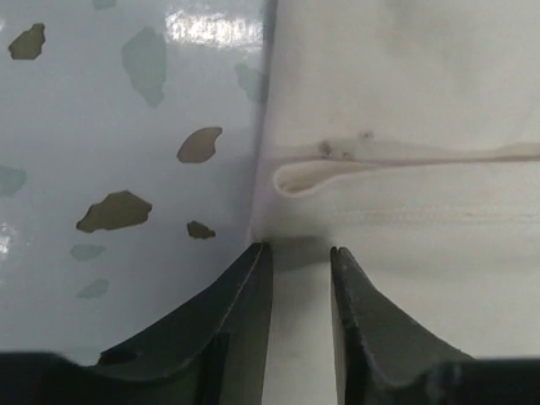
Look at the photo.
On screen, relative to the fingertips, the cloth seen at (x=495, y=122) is higher.
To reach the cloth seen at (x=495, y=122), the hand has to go right.
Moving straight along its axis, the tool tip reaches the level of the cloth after 49 millimeters.
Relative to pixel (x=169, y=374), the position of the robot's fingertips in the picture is higher.
